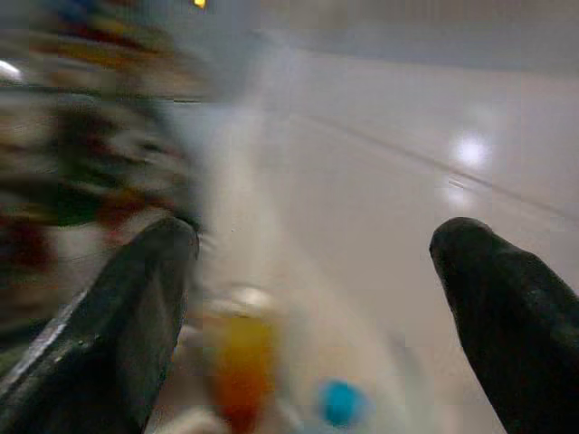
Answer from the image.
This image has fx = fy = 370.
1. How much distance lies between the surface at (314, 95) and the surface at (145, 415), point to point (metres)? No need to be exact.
Close to 0.40m.
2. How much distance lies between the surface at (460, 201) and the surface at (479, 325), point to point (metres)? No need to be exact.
Close to 0.25m.
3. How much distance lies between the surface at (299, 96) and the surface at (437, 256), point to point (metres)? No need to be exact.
Close to 0.38m.
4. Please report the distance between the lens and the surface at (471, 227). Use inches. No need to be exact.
Roughly 4in.
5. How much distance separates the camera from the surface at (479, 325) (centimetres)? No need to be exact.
About 8cm.
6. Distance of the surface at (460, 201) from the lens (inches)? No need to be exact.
Roughly 12in.
